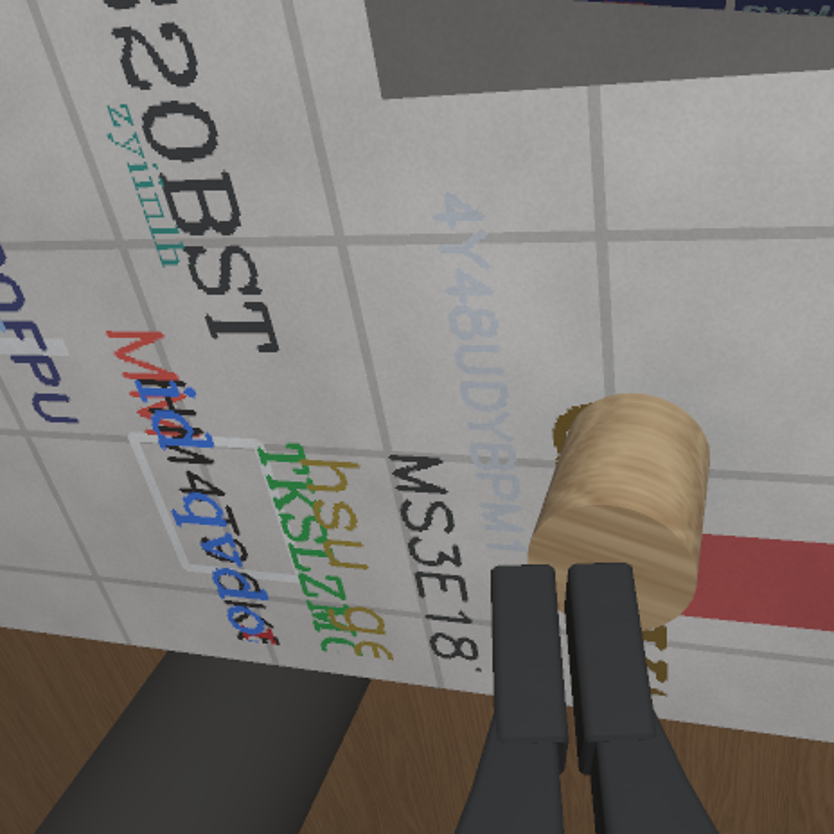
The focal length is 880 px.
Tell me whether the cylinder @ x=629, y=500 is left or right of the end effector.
right

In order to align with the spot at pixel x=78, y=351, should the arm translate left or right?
left

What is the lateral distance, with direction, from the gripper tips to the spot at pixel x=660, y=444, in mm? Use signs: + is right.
20

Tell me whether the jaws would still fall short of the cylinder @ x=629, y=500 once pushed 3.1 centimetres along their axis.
No.

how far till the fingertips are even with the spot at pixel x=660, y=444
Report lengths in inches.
1.2

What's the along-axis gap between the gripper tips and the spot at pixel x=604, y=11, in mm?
64

